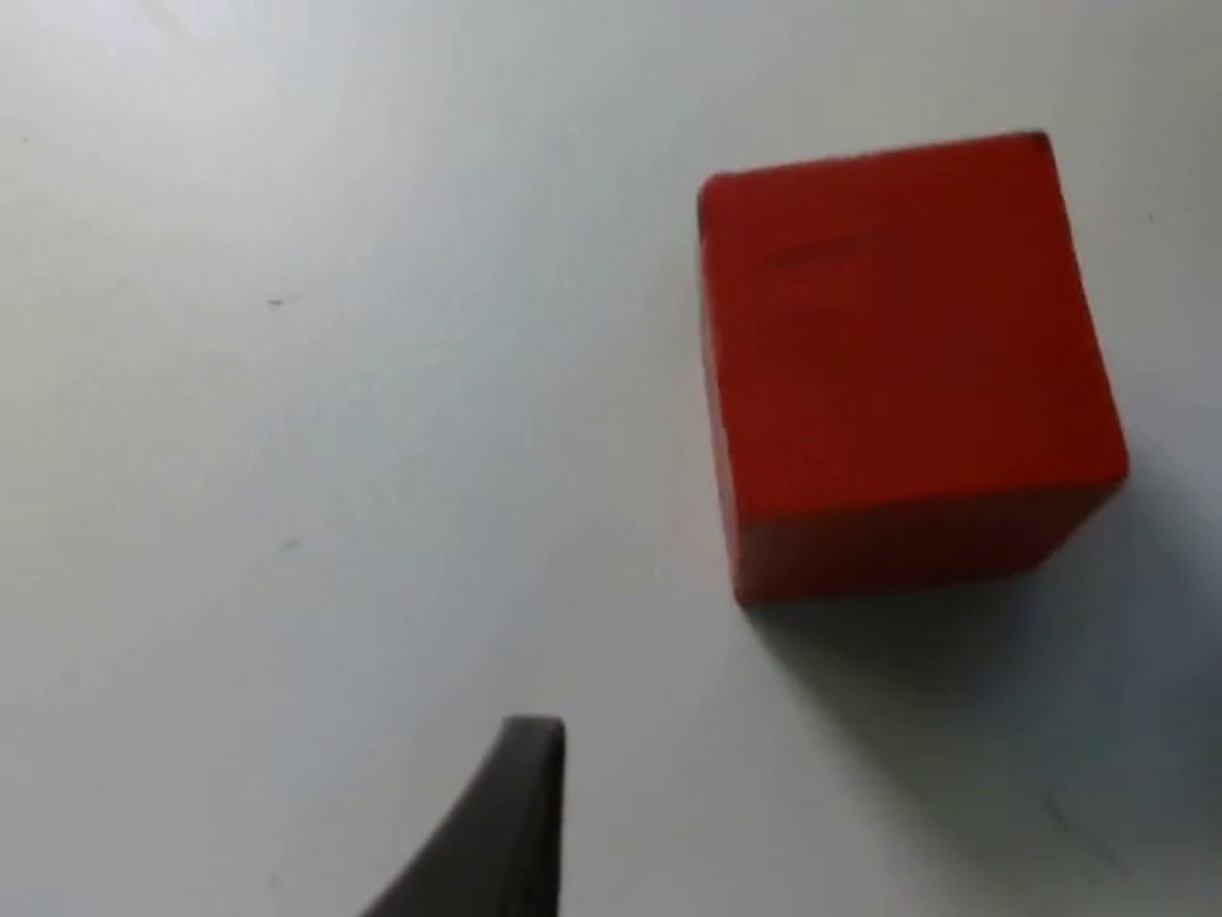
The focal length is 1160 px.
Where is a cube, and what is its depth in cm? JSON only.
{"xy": [898, 365], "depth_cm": 14.9}
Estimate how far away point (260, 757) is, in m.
0.193
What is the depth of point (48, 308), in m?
0.222
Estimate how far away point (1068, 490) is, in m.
0.144
